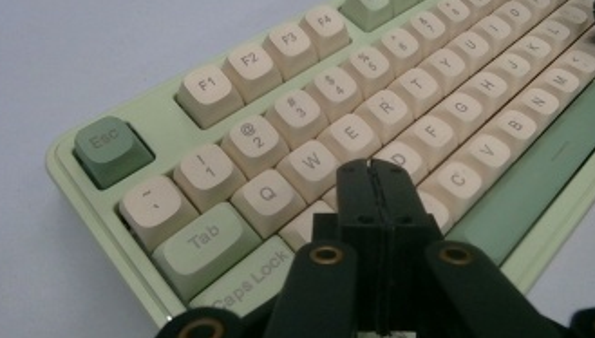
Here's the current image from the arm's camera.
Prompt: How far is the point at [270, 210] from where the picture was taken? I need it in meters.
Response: I'd say 0.123 m.

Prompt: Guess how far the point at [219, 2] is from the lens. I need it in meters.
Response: 0.231 m or so.

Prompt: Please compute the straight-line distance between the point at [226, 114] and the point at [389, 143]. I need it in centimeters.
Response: ~6.1 cm

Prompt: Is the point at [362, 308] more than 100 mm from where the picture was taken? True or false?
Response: False.

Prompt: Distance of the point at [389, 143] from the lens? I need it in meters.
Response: Close to 0.145 m.

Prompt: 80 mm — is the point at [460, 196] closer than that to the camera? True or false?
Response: False.

